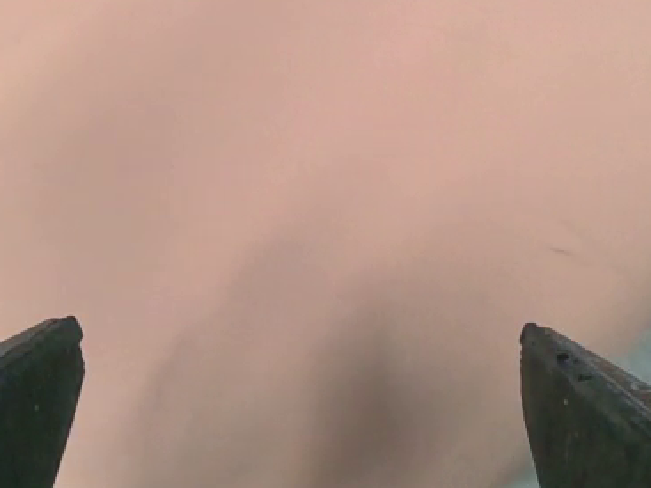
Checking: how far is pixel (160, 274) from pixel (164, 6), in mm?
104 mm.
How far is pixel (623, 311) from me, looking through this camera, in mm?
237 mm.
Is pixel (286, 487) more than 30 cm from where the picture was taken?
No.
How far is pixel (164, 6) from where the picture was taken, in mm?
280 mm.
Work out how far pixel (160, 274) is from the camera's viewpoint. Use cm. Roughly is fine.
24 cm.
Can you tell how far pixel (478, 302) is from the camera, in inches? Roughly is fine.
9 in.
